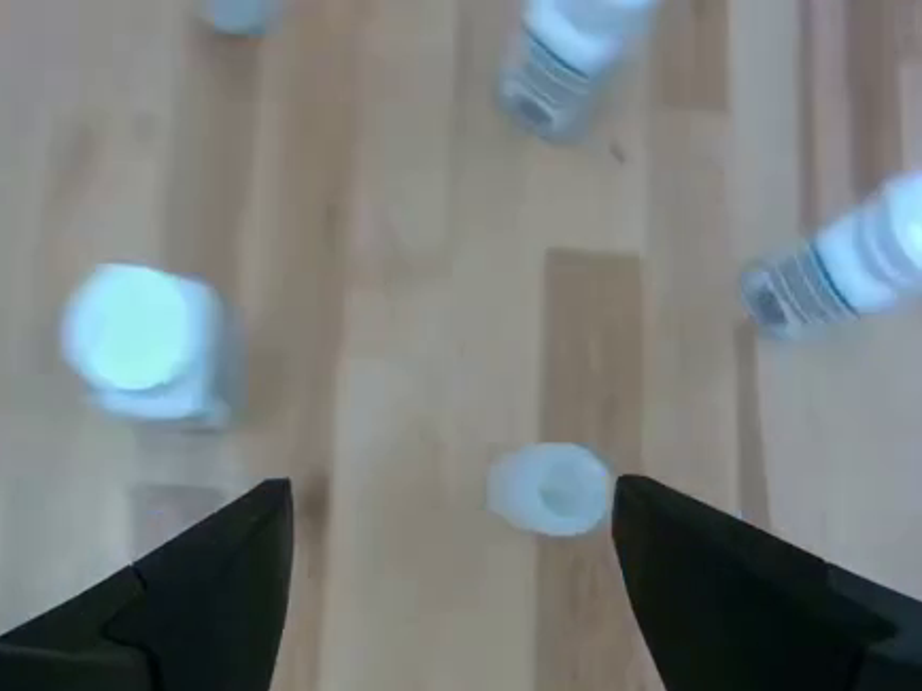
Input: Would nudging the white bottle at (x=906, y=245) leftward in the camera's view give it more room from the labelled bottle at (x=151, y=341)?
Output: no
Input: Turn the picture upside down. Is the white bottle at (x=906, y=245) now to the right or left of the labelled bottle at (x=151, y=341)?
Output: left
